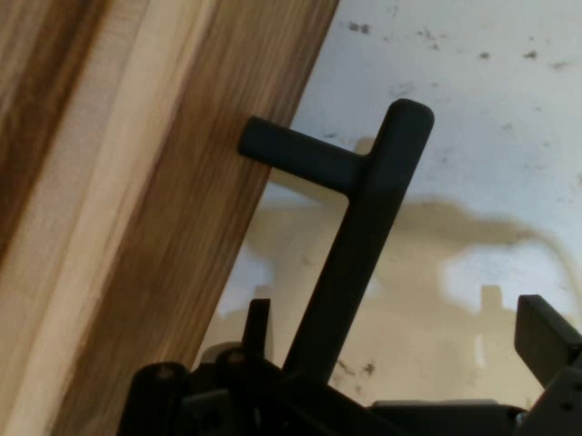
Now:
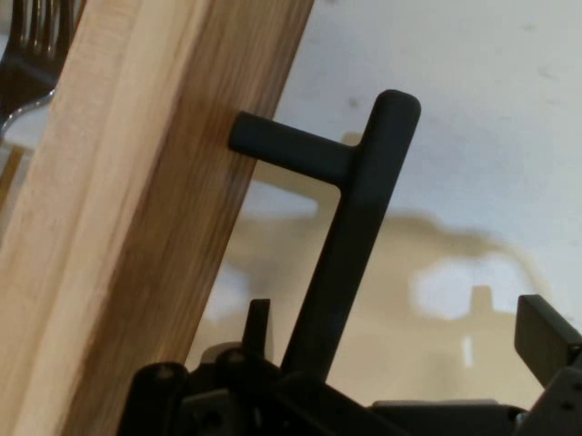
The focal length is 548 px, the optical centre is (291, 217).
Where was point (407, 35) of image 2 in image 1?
out of view
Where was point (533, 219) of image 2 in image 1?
out of view
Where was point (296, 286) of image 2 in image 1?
[513, 380]
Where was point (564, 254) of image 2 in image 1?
out of view
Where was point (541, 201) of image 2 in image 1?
out of view
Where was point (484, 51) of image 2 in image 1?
out of view
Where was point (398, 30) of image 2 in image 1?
out of view
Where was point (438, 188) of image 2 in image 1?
out of view
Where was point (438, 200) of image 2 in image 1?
out of view
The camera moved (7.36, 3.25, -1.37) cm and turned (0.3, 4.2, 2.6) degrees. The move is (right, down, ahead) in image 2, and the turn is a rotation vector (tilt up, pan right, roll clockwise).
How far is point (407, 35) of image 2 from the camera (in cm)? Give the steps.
Same point in image 1: out of view, so can't triangulate
Depth by eye ≈ 24.5 cm
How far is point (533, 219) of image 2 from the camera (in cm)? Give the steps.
Same point in image 1: out of view, so can't triangulate
Depth by eye ≈ 23.2 cm
